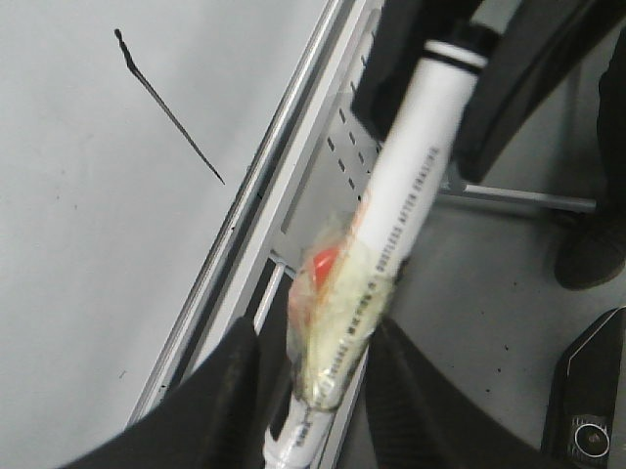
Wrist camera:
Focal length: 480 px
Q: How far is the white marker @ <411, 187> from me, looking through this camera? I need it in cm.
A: 9.9
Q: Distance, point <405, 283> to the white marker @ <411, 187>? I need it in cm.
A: 102.5
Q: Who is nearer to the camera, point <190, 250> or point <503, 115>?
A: point <503, 115>
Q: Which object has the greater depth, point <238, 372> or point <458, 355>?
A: point <458, 355>
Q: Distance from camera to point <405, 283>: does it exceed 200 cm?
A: nope
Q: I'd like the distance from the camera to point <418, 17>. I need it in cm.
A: 9.3
